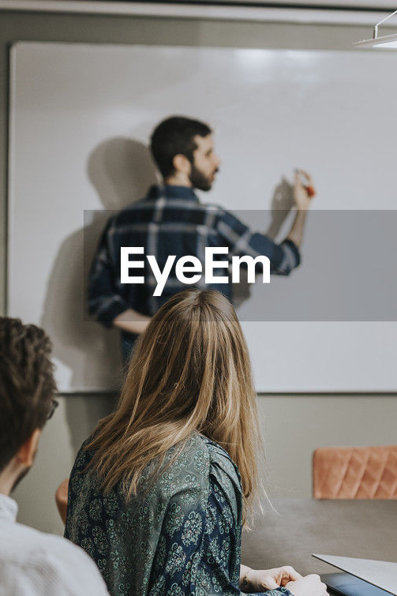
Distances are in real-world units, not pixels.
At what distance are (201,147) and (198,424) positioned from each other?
263 cm

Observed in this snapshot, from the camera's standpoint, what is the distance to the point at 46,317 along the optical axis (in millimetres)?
4461

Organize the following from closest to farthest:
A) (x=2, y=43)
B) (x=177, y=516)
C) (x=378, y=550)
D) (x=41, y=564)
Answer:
(x=41, y=564) < (x=177, y=516) < (x=378, y=550) < (x=2, y=43)

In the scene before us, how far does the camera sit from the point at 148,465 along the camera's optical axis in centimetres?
185

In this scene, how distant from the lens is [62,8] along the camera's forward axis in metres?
4.35

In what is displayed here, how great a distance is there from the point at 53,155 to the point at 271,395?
5.04 ft

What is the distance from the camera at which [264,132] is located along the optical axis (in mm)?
4575

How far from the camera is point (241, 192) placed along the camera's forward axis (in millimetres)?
4563

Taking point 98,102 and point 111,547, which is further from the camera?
point 98,102

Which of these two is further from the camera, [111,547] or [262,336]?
[262,336]

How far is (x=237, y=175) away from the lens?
14.9 ft

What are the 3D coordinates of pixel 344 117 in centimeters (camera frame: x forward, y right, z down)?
(464, 70, -86)

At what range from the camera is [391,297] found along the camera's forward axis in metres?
4.74

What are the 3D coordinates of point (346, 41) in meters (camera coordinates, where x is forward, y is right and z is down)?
(4.67, 0.71, -1.24)

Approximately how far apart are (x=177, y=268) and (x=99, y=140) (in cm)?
70

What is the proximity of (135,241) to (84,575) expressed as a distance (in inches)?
127

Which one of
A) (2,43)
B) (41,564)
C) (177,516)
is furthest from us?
(2,43)

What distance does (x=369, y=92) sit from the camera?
4662 millimetres

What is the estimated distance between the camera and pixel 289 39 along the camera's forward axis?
4616 millimetres

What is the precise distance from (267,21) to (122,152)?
0.94 metres

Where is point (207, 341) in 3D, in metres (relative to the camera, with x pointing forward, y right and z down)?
(1.99, 0.02, 0.09)

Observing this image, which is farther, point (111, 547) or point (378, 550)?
point (378, 550)

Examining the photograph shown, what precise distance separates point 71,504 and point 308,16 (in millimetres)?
3150
